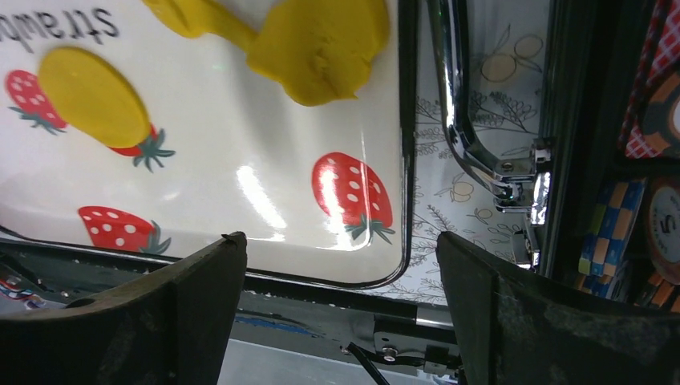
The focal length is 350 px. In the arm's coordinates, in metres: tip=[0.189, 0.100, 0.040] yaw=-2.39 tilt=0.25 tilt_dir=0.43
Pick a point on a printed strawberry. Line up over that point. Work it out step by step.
Printed strawberry: pixel (348, 188)
Going straight down, the gripper lands at: (358, 182)
Gap right in the picture ≈ -0.005 m
Gap up in the picture ≈ -0.006 m
Picture right, in the arm's axes = (cos(yaw), sin(yaw)) = (cos(-2.39), sin(-2.39)) = (-0.731, -0.683)
Picture up, in the arm's axes = (-sin(yaw), cos(yaw)) = (0.683, -0.731)
Move = gap right · picture right + gap up · picture up = -0.005 · (-0.731, -0.683) + (-0.006) · (0.683, -0.731) = (0.000, 0.008) m
New position = tip + move = (0.189, 0.100) + (0.000, 0.008) = (0.189, 0.108) m
Distance to move = √(0.000² + 0.008²) = 0.008 m
Lined up before moving (within 0.02 m)? 0.008 < 0.02, so yes
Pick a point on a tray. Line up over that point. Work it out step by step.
Tray: pixel (251, 150)
Going straight down, the gripper lands at: (358, 182)
Gap right in the picture ≈ -0.056 m
Gap up in the picture ≈ 0.011 m
Picture right, in the arm's axes = (cos(yaw), sin(yaw)) = (cos(-2.39), sin(-2.39)) = (-0.731, -0.683)
Picture up, in the arm's axes = (-sin(yaw), cos(yaw)) = (0.683, -0.731)
Move = gap right · picture right + gap up · picture up = -0.056 · (-0.731, -0.683) + 0.011 · (0.683, -0.731) = (0.048, 0.030) m
New position = tip + move = (0.189, 0.100) + (0.048, 0.030) = (0.237, 0.130) m
Distance to move = √(0.048² + 0.030²) = 0.057 m
Lined up before moving (within 0.02 m)? 0.057 ≥ 0.02, so no
